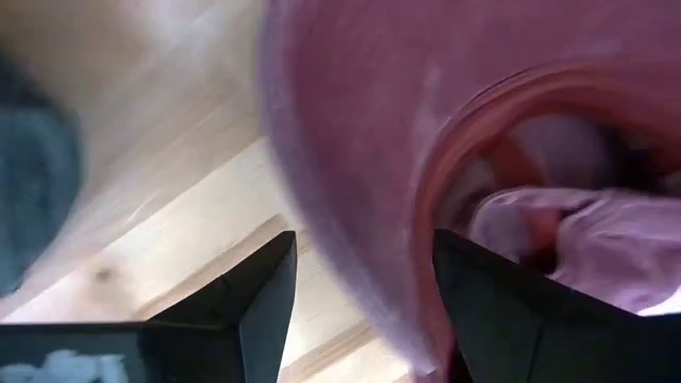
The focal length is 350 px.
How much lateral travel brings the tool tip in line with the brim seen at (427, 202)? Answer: I'd say 30 mm to the right.
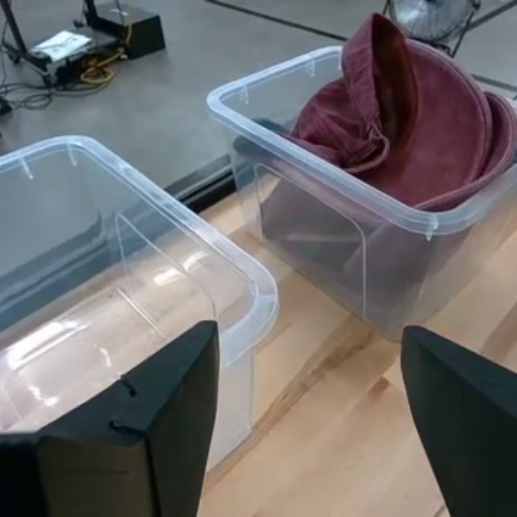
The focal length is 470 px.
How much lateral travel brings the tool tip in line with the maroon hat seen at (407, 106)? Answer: I'd say 101 mm to the right.
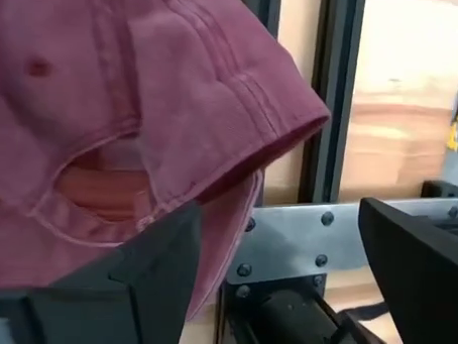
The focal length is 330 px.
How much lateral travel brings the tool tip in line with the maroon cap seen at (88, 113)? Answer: I'd say 98 mm to the left.
